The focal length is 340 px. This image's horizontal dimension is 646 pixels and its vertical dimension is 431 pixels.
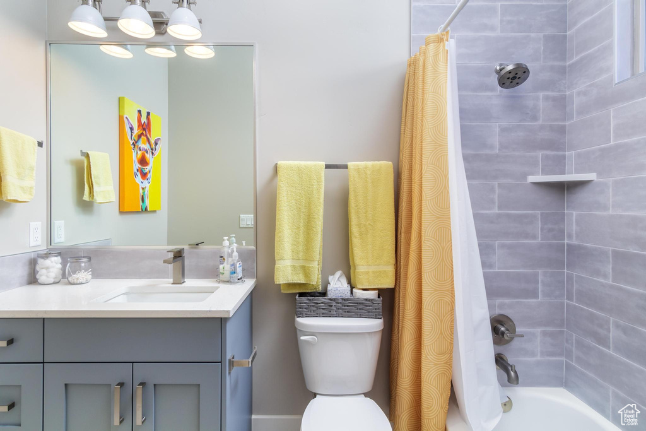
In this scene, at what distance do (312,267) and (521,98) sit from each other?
129cm

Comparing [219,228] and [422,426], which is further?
[219,228]

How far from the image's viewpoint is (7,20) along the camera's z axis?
1.40 m

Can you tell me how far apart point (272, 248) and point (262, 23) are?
109 cm

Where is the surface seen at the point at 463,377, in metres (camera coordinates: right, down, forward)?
(0.52, 0.59, 1.25)

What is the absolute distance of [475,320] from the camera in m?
1.31

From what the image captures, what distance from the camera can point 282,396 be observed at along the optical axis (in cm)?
167

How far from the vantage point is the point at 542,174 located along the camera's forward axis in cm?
165

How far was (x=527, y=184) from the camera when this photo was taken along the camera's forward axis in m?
1.64

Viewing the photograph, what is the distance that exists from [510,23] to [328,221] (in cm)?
130

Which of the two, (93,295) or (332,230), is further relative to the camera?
(332,230)

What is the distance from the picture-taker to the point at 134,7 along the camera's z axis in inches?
57.5

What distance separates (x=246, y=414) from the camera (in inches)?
59.9

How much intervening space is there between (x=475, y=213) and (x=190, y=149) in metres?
1.41

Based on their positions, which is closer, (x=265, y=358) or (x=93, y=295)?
(x=93, y=295)

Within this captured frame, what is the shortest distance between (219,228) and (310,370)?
772 mm

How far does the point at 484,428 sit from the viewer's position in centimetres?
126

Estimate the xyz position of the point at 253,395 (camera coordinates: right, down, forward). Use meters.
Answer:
(-0.34, 0.89, 1.67)

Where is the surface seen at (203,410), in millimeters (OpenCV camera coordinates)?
(-404, 658, 1148)

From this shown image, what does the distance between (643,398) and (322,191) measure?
4.69 feet

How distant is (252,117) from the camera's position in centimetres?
164
